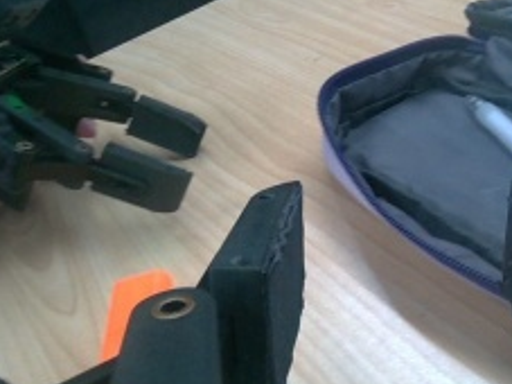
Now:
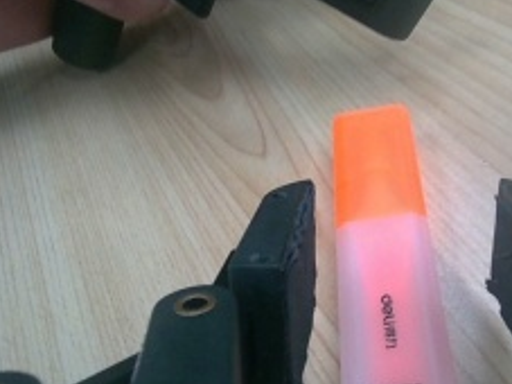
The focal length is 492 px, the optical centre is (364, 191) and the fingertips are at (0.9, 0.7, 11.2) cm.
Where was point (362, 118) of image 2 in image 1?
[131, 282]
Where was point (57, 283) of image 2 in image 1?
out of view
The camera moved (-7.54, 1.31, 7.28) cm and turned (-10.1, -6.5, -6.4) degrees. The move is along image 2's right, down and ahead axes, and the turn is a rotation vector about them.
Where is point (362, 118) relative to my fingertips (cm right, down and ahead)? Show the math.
In image 1: (131, 282)
Lens distortion: small
Corrected for the turn = (131, 282) rotated by (10.1, 6.5, 6.4) degrees = (195, 170)
Disparity in x = 195 - 362 = -167 px
Pixels from centre = 195 - 364 = -169 px
Depth = (focal length * move right - pixels from centre * move ahead) / disparity = (492 * (-7.54) - (-169) * 7.28) / (-167) = (-3709.68 - (-1230.32)) / (-167) = -2479.36 / (-167) = 14.8 cm
Right of the camera = (x - centre x) * depth / focal length = (362 - 364) * 14.8 / 492 = -0.1 cm
Down from the camera = (y - centre y) * depth / focal length = (118 - 191) * 14.8 / 492 = -2.2 cm
From the fingertips = (right, down, depth) - fingertips = (-0.1, -2.2, 14.8) - (0.9, 0.7, 11.2) = (-1.0, -2.9, 3.6) cm
Is that point where the fingertips would close? no
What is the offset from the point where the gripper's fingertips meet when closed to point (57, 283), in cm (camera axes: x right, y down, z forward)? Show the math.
In image 1: out of view, so can't triangulate
Depth: about 14.9 cm
Right of the camera = (x - centre x) * depth / focal length = (57 - 364) * 14.9 / 492 = -9.3 cm
Down from the camera = (y - centre y) * depth / focal length = (283 - 191) * 14.9 / 492 = 2.8 cm
From the fingertips = (right, down, depth) - fingertips = (-9.3, 2.8, 14.9) - (0.9, 0.7, 11.2) = (-10.2, 2.1, 3.7) cm
Is that point where the fingertips would close? no
